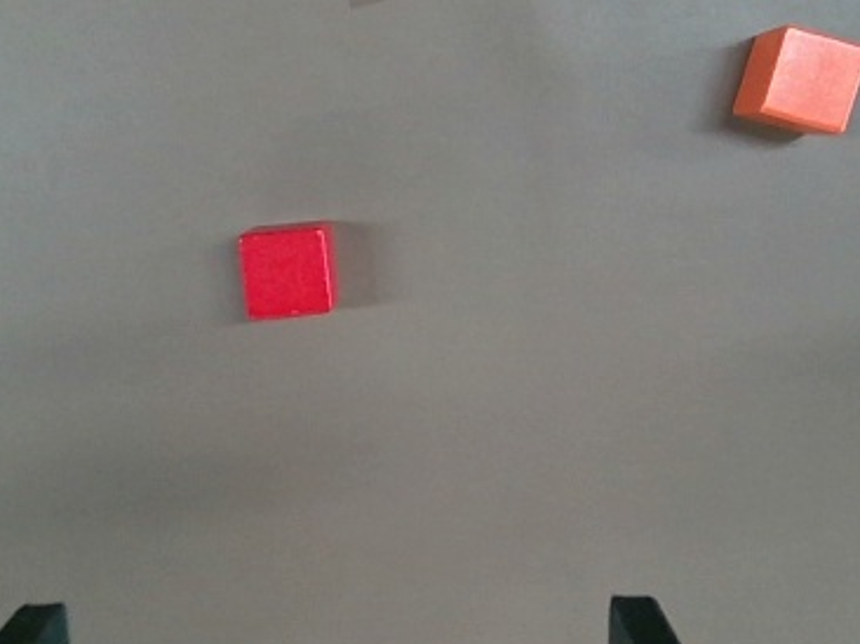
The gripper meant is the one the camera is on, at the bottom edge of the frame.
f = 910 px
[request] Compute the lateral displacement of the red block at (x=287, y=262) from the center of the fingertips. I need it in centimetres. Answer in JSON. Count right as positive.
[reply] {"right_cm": -5.4}
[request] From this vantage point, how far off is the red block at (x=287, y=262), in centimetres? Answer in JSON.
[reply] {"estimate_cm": 51.1}
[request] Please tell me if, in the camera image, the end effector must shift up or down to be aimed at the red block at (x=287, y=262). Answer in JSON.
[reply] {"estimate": "up"}
